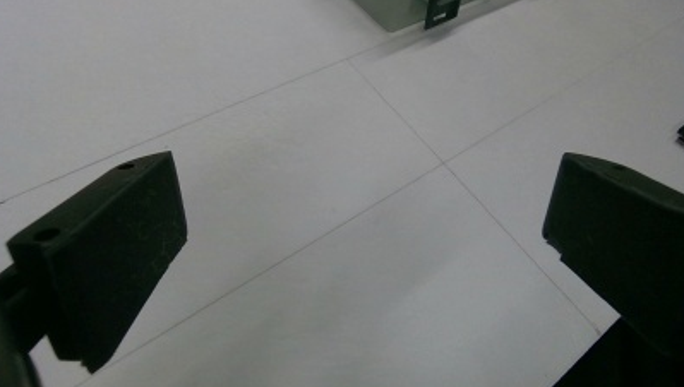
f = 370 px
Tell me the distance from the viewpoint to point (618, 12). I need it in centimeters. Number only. 29.3
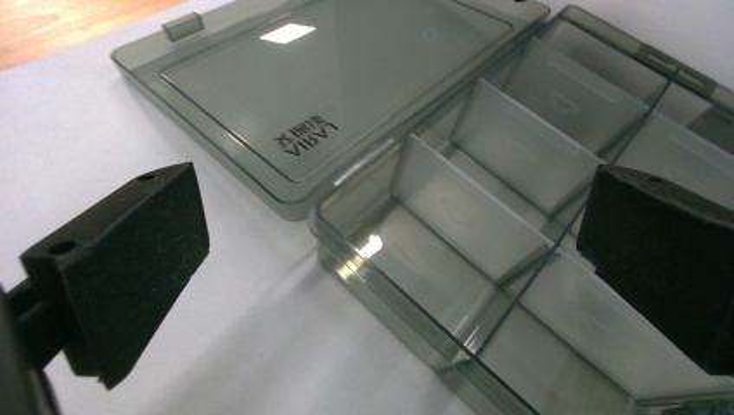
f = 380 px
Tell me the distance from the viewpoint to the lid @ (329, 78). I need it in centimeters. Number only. 20.8
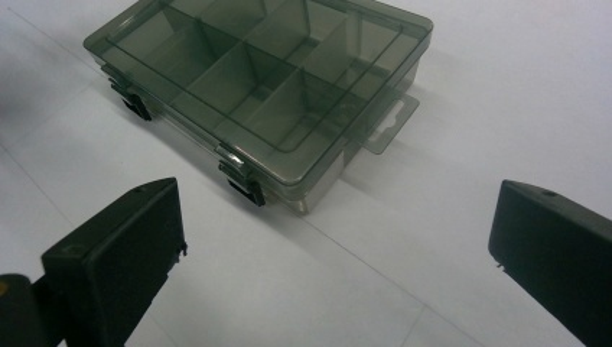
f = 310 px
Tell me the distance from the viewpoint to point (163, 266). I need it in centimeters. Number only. 8.2
